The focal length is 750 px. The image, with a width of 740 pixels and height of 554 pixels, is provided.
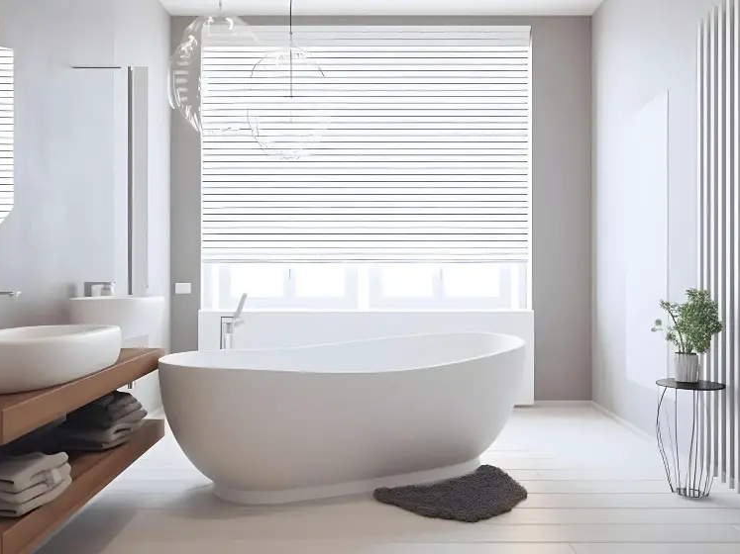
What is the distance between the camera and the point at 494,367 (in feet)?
11.4

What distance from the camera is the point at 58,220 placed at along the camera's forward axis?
11.1 ft

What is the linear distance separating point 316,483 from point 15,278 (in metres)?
1.49

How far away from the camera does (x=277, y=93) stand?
9.63ft

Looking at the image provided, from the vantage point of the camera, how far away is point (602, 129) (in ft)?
17.2

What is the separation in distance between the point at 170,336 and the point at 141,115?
184 cm

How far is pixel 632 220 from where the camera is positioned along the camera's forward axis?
467cm

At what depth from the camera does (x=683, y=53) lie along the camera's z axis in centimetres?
393

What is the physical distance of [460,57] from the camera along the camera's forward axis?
5.52 meters

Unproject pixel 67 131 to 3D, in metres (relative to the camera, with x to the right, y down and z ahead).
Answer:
(-1.40, -0.68, 3.47)

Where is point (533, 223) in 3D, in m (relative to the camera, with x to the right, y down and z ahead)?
(1.21, -0.40, 5.50)

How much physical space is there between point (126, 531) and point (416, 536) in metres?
1.12

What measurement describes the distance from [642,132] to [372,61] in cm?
204

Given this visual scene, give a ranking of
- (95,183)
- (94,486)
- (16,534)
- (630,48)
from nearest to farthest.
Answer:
(16,534) < (94,486) < (95,183) < (630,48)

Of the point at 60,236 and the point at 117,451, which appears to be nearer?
the point at 117,451

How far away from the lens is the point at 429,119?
18.1ft

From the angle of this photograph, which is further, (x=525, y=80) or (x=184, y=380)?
(x=525, y=80)

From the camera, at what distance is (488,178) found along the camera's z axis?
552cm

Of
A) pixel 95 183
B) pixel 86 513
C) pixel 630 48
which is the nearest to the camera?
pixel 86 513

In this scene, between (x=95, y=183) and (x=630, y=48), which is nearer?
(x=95, y=183)

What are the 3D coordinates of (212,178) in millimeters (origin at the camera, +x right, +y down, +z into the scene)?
(-1167, -731, 5538)

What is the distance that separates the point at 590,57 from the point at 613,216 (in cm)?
129

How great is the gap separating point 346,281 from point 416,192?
2.78ft
